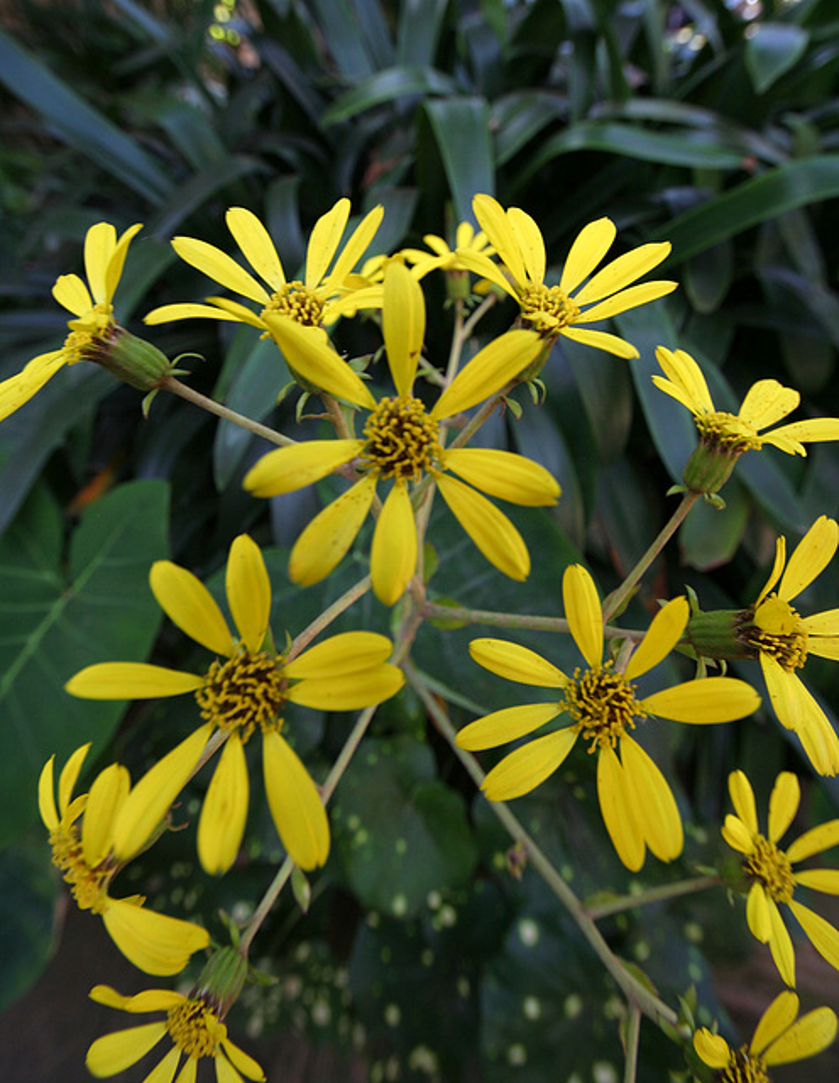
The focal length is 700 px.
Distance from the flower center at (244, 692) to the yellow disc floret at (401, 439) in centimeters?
roughly 5 cm
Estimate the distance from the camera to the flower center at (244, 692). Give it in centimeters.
roughly 11 cm
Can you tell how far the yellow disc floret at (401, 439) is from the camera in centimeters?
roughly 11 cm
